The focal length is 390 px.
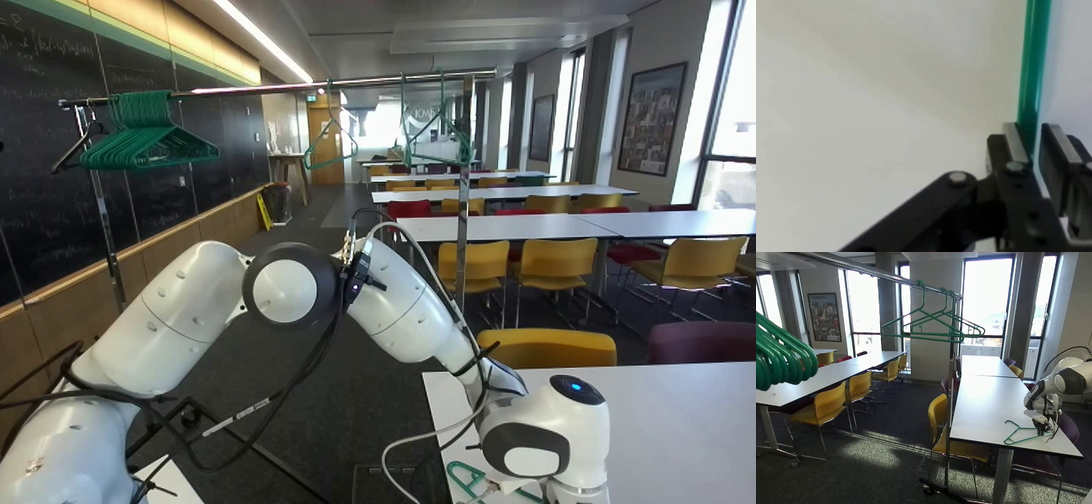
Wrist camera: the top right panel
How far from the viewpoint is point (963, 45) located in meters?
0.155

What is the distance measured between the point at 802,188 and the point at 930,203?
0.104m

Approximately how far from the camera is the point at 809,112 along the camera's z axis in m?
0.175

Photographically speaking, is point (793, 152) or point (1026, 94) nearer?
point (1026, 94)

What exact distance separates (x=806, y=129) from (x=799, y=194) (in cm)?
3.6

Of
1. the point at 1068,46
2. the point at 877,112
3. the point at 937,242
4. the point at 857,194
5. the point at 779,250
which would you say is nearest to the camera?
the point at 937,242

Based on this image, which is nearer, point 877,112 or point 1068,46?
point 1068,46

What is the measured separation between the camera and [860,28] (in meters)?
0.155

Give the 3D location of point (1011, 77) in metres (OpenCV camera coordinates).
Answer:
(0.036, -0.020, 0.159)

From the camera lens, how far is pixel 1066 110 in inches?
6.46

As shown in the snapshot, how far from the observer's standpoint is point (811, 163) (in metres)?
0.187

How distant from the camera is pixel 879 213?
0.198m

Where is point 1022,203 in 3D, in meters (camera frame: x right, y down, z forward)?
(0.026, 0.020, 0.101)

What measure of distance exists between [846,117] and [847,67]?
0.077 feet

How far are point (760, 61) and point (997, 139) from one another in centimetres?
10.2

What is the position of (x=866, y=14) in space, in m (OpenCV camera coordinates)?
(-0.022, -0.044, 0.152)

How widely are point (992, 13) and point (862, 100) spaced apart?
0.215ft

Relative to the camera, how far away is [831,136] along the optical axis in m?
0.180

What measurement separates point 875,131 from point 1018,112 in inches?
2.48

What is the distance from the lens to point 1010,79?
160 millimetres

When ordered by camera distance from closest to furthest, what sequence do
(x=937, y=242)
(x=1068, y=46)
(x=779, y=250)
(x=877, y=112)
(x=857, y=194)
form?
(x=937, y=242) → (x=1068, y=46) → (x=877, y=112) → (x=857, y=194) → (x=779, y=250)

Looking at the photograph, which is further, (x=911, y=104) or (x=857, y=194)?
(x=857, y=194)

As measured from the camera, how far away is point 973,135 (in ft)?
0.570
